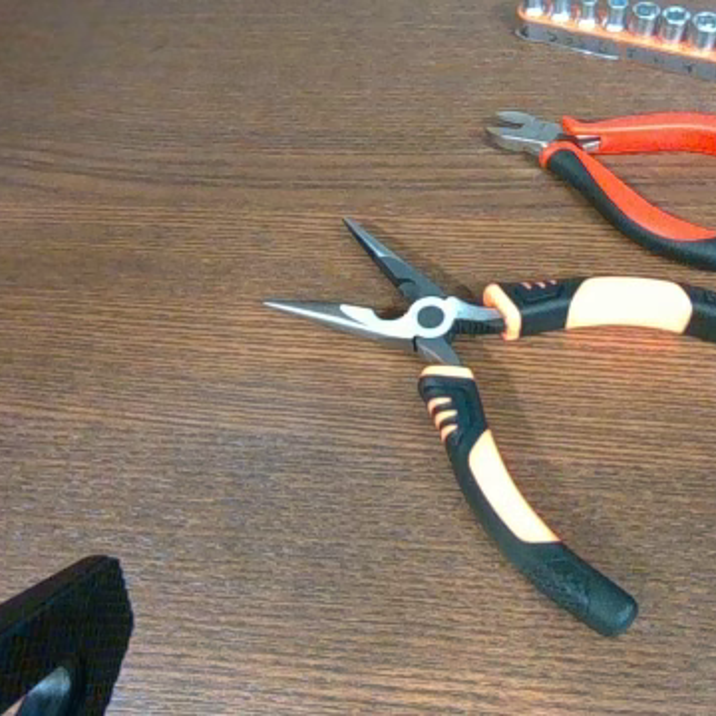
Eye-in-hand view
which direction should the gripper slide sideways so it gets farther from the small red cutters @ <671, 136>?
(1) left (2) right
1
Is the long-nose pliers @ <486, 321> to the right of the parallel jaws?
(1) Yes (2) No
1
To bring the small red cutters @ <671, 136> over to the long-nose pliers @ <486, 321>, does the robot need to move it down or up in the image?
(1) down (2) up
1
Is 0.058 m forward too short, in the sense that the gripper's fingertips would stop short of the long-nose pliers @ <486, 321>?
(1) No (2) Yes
2
